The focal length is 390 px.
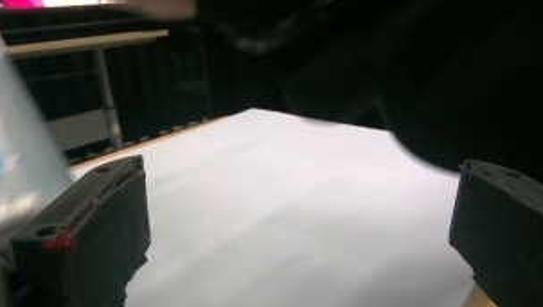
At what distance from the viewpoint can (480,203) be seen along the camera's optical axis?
90mm

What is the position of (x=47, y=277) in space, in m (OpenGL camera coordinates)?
(-0.038, -0.021, -0.064)

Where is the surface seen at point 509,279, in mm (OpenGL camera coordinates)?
(50, -27, -82)

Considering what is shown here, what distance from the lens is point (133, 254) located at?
0.091 meters

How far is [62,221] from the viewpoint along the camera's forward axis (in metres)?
0.069

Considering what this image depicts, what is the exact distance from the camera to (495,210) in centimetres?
8.5

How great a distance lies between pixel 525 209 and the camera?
0.252 ft

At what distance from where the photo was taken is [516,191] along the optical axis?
0.083m

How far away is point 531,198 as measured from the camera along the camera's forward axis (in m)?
0.080

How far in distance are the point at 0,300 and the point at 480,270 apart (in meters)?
0.096

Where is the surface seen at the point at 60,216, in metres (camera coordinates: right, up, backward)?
(-0.039, -0.012, -0.070)

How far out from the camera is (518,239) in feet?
0.258

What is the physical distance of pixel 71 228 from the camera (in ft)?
0.220
